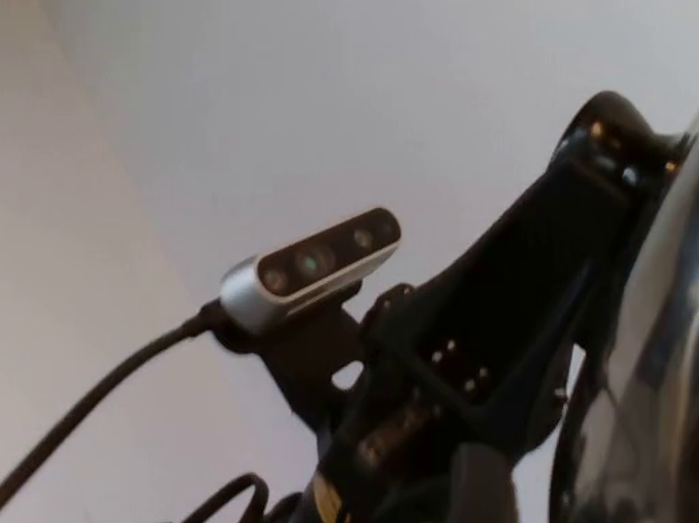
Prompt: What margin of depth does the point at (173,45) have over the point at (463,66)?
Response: 276mm

